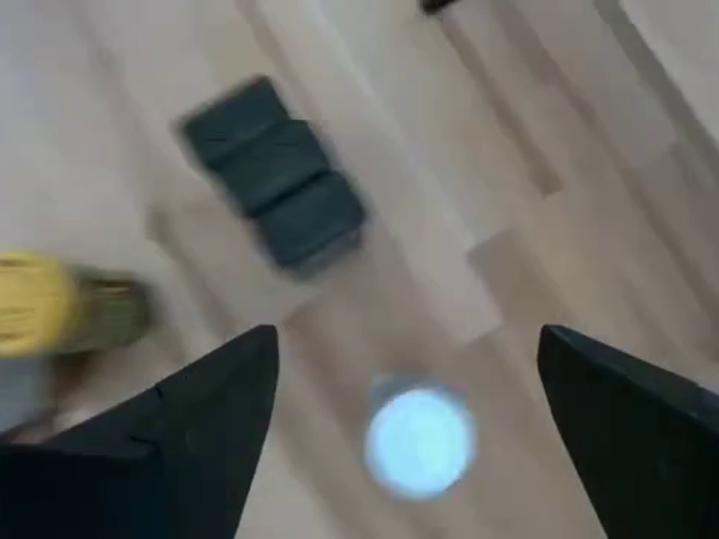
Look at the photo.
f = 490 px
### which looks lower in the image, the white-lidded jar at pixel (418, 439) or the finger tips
The white-lidded jar at pixel (418, 439) is lower in the image.

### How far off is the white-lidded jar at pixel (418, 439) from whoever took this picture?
It's roughly 21.0 cm from the lens.

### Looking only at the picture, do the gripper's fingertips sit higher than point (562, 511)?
Yes.

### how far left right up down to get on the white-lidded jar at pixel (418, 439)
You'd go 1.1 cm to the right and 8.8 cm down.

